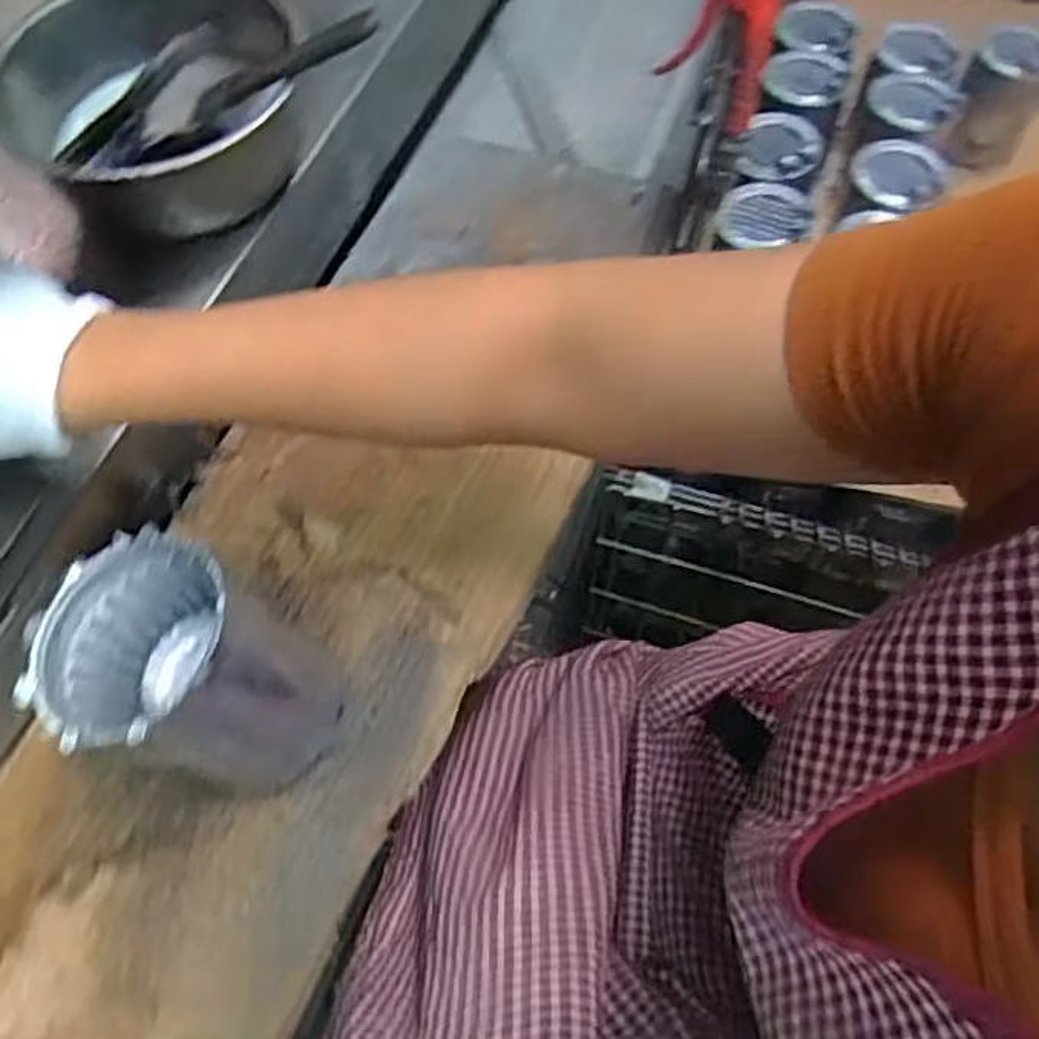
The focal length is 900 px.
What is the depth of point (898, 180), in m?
0.806
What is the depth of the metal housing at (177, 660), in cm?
42.8
